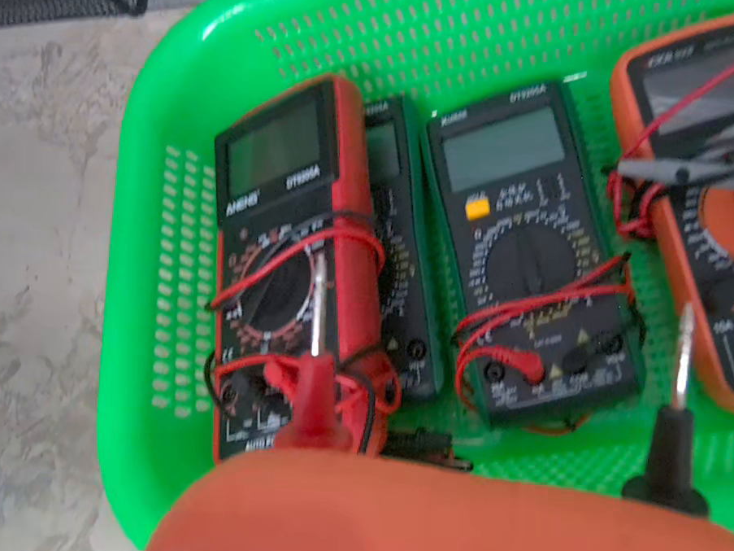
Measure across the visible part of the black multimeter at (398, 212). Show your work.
Actual span ~ 16.4 cm
Opposite edges: (388, 99), (417, 401)
Span in pixels = sqrt((417 - 388)**2 + (401 - 99)**2) = 303 px
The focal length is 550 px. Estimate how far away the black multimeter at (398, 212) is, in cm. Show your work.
Depth = focal length * actual span / span in pixels = 550 * 16.4 / 303 = 29.8 cm
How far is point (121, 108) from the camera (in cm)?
42.8
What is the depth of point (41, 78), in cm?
45.9
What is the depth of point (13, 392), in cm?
38.1
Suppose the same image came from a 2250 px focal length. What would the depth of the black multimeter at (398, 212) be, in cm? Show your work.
Depth = focal length * actual span / span in pixels = 2250 * 16.4 / 303 = 121.8 cm
